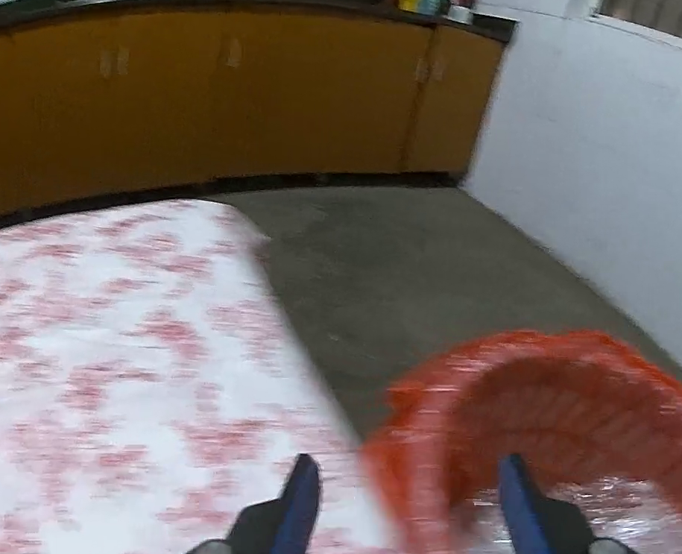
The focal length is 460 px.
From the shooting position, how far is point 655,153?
1215 millimetres

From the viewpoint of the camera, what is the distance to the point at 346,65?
1.586 metres

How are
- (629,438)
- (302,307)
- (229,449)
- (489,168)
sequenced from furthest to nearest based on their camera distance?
1. (489,168)
2. (302,307)
3. (629,438)
4. (229,449)

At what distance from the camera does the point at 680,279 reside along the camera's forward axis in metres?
1.172

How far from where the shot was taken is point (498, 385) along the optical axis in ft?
0.962

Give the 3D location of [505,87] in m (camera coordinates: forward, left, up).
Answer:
(1.809, -0.682, 0.861)

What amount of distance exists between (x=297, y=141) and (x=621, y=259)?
4.121 ft

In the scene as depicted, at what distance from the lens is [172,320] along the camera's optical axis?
0.939 ft

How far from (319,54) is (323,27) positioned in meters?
0.104

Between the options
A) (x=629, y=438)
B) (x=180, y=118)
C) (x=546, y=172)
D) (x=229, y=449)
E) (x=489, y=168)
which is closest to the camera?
(x=229, y=449)

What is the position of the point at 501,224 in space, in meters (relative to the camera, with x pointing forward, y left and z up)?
(1.866, -0.672, 0.240)

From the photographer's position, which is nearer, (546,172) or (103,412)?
(103,412)

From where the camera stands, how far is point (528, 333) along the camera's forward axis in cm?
31.7

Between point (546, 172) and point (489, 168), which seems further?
point (489, 168)

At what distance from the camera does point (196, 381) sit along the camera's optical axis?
244 mm

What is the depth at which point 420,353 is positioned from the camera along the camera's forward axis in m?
1.083

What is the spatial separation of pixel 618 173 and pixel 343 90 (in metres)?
1.035

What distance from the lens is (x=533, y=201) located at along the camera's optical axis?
5.738 ft

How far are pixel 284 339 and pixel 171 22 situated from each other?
141.9 centimetres

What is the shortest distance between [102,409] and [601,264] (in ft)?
5.408

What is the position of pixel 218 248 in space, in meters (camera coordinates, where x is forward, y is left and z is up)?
(0.370, 0.101, 0.025)

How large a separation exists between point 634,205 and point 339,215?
3.436 ft

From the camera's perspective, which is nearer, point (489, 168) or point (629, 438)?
point (629, 438)
